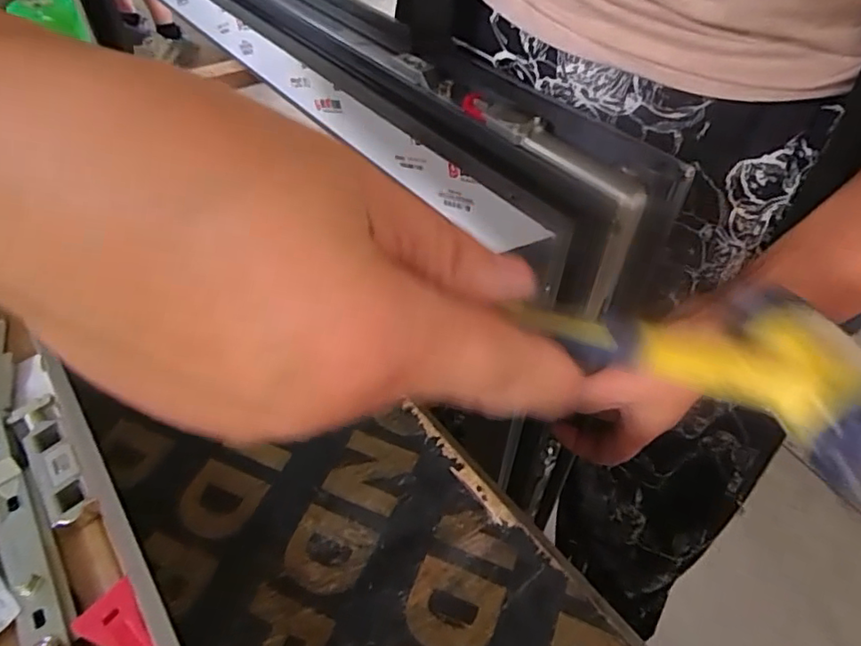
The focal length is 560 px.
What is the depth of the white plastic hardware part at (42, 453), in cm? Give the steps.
Edge pixels: (27, 404), (76, 520)
Physical size: about 5.3 cm
Size in the image = sqrt((76 - 27)^2 + (520 - 404)^2) = 126 px
Depth = focal length * physical size / size in the image = 560 * 5.3 / 126 = 23.6 cm
